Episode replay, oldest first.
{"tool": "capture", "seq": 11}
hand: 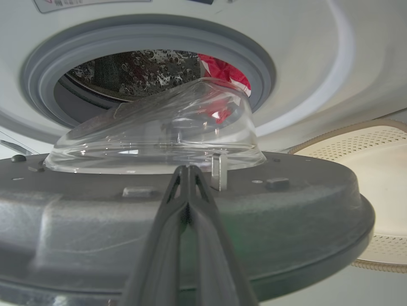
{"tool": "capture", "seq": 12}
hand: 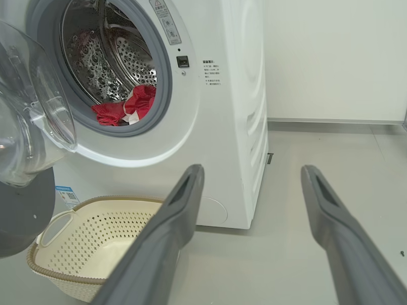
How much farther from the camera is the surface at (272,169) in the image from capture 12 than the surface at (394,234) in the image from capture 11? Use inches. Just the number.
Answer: 19.1
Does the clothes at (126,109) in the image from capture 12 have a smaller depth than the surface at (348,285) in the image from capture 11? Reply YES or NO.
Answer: NO.
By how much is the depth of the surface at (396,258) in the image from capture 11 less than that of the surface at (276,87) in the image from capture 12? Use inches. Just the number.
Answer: 24.7
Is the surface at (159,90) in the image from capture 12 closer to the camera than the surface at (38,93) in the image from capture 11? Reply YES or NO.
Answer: NO.
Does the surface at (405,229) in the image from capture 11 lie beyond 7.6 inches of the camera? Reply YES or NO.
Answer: YES.
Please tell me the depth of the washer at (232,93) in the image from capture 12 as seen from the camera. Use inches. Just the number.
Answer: 18.3
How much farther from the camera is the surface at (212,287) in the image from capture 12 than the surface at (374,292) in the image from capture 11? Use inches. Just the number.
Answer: 5.0
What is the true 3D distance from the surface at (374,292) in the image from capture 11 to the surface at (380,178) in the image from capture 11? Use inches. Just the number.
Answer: 9.1
